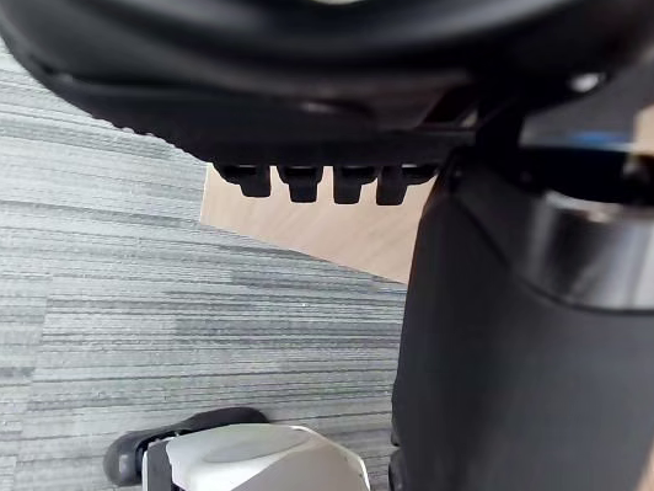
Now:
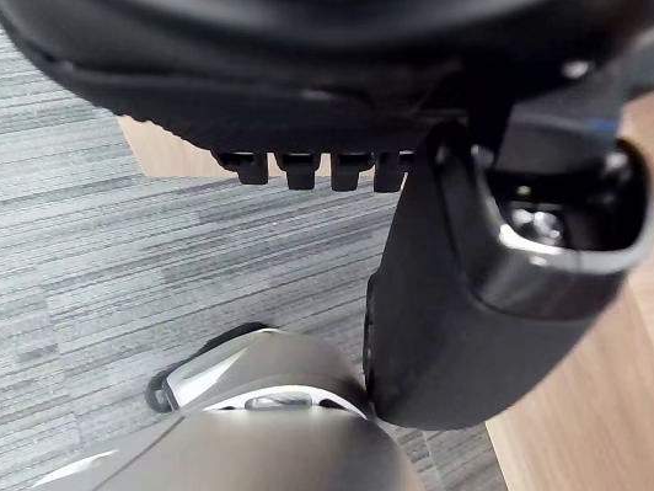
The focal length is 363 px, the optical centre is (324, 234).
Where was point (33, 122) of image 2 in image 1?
[110, 145]
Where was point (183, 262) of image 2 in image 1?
[201, 318]
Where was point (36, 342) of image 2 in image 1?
[13, 359]
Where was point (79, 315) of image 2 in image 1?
[71, 343]
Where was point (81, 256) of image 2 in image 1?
[101, 281]
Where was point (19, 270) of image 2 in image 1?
[32, 275]
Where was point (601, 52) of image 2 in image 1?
on the gripper
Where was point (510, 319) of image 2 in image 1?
on the gripper
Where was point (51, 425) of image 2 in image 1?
out of view
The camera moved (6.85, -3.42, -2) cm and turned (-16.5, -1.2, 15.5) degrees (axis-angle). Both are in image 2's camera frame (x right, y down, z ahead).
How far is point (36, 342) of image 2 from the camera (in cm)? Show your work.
Match in image 1: (13, 359)
Lens distortion: small
With the camera's turn undone = (13, 359) rotated by (16.5, 1.2, -15.5) degrees = (77, 319)
Disparity in x = 77 − 36 = 41 px
Pixels from centre = 77 − 324 = -247 px
Depth = (focal length × move right − pixels from centre × move ahead) ÷ disparity = (363 × 6.85 − (-247) × (-2)) ÷ 41 = (2486.55 − 494) ÷ 41 = 1992.55 ÷ 41 = 48.6 cm
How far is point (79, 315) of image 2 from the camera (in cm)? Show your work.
Match in image 1: (71, 343)
Lens distortion: small
With the camera's turn undone = (71, 343) rotated by (16.5, 1.2, -15.5) degrees = (120, 293)
Disparity in x = 120 − 79 = 41 px
Pixels from centre = 120 − 324 = -204 px
Depth = (focal length × move right − pixels from centre × move ahead) ÷ disparity = (363 × 6.85 − (-204) × (-2)) ÷ 41 = (2486.55 − 408) ÷ 41 = 2078.55 ÷ 41 = 50.7 cm
